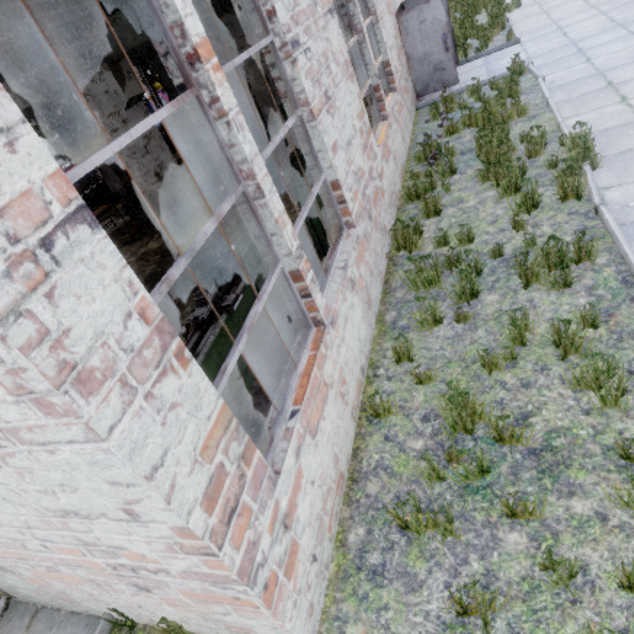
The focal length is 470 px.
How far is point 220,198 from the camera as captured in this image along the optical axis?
43.9 feet

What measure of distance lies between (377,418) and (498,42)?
1507cm

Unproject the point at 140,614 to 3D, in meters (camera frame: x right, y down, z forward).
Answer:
(-1.52, 2.55, 3.85)

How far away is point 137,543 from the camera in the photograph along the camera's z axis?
276 cm

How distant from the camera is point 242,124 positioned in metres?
3.68

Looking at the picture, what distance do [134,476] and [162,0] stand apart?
3.03 metres

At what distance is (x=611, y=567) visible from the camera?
3214mm

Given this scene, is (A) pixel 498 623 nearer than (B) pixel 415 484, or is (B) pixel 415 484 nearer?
(A) pixel 498 623

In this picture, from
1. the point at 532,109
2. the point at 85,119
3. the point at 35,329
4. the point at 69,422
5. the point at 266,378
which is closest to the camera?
the point at 35,329

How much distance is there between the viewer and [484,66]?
13.8 meters

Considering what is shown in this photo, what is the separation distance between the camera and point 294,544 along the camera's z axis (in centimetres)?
339

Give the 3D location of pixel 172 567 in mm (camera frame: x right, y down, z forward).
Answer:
(-933, 1606, 2895)

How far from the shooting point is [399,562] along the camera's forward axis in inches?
146

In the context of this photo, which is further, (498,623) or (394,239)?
(394,239)

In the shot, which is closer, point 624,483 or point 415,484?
point 624,483

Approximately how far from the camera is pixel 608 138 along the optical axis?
25.5ft

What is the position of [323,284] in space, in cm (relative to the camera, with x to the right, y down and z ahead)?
(5, -36, 519)

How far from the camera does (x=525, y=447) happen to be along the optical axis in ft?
13.5

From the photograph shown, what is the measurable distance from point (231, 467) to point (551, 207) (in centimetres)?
608

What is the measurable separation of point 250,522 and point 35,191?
225cm

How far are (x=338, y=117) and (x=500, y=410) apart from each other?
413cm

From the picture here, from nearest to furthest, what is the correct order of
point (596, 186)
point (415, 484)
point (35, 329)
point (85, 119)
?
1. point (35, 329)
2. point (415, 484)
3. point (596, 186)
4. point (85, 119)

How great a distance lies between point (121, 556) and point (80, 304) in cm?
193
